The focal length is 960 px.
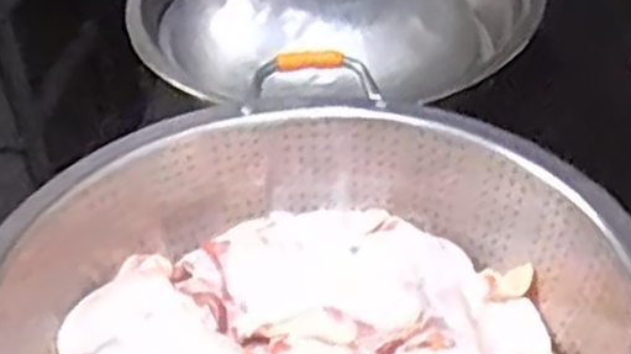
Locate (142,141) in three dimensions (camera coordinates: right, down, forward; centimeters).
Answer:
(-11.7, -2.4, 65.0)

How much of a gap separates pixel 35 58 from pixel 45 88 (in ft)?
0.189

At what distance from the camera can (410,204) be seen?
0.692 m

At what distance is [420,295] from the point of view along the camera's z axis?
0.618 metres

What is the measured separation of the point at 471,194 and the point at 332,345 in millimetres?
161

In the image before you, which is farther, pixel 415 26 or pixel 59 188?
pixel 415 26

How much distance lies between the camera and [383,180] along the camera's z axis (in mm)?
691

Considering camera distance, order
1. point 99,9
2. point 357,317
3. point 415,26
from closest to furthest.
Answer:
1. point 357,317
2. point 415,26
3. point 99,9

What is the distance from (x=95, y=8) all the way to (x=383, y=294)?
1133 millimetres

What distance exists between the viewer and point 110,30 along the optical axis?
163.8 centimetres

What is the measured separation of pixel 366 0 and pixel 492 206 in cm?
24.3

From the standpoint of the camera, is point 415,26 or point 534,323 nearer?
point 534,323

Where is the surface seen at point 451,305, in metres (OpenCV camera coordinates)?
(0.087, 0.082, 0.619)

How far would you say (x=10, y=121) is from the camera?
1.529 m

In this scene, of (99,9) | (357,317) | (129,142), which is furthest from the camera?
(99,9)

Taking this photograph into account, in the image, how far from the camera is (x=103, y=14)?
161.6 cm

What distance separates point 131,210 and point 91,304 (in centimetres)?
8.1

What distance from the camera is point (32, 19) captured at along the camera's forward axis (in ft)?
5.052

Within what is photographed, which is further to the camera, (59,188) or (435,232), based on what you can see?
(435,232)

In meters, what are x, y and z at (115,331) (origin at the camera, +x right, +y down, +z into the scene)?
(-0.121, 0.093, 0.587)

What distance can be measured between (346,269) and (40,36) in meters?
1.086

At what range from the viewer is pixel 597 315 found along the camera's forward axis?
590 mm

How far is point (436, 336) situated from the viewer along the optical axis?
59.5cm
